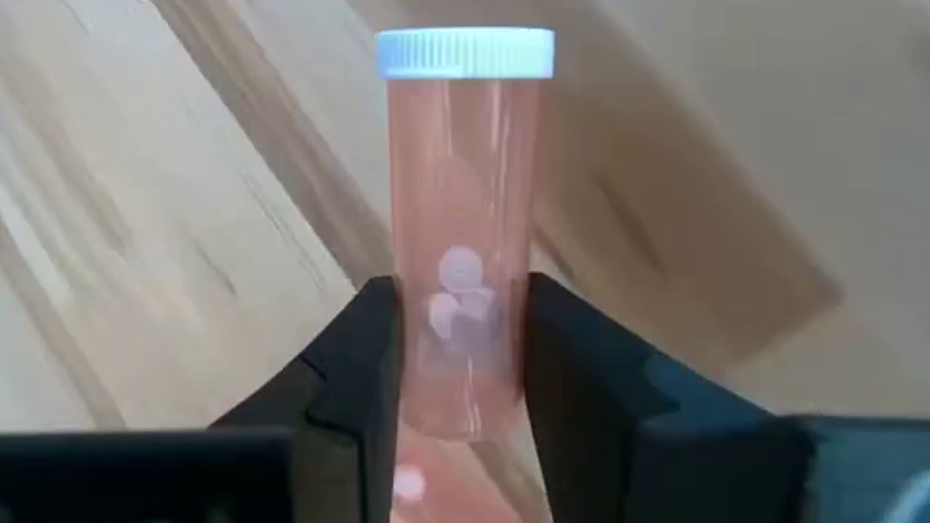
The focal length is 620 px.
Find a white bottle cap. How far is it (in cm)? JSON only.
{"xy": [424, 52], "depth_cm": 8.6}
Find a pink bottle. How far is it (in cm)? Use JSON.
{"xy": [463, 73], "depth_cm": 8.6}
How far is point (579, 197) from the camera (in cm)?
14.0
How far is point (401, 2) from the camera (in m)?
0.151
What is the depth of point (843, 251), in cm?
12.5
